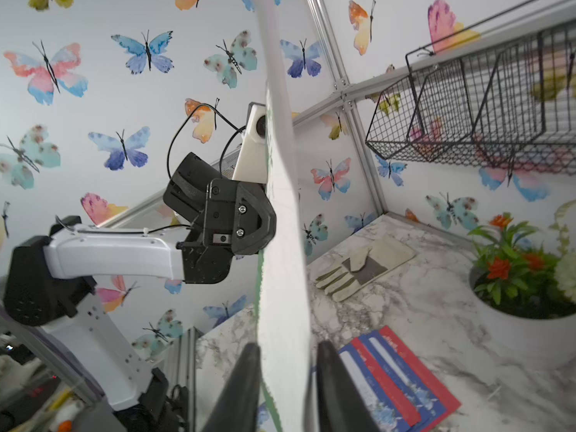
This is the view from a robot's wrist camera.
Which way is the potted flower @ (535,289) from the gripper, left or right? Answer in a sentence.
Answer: Aligning the TCP with the potted flower @ (535,289) requires a shift to the right.
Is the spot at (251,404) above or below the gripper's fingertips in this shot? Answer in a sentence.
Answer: In the shot, the spot at (251,404) is below the gripper's fingertips.
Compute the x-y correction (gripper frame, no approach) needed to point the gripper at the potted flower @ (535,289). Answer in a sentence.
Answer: To center the potted flower @ (535,289) on the tool axis, the gripper moves 12.6 inches to the right and 5.6 inches down.
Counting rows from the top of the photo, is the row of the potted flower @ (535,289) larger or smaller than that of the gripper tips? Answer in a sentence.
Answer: The row number is smaller for the potted flower @ (535,289).
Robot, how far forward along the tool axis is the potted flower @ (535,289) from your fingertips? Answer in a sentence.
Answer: The along-axis distance from the fingertips to the potted flower @ (535,289) works out to 7.5 inches.
